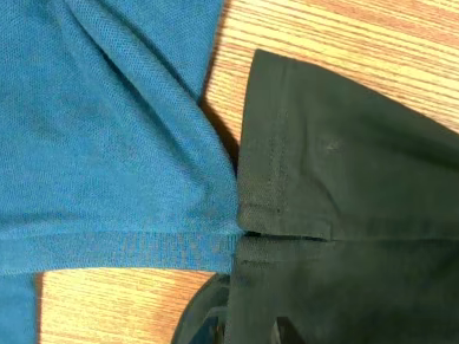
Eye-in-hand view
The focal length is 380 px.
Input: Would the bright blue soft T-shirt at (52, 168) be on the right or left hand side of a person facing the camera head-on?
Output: right
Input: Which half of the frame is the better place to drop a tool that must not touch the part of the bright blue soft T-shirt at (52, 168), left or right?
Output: right
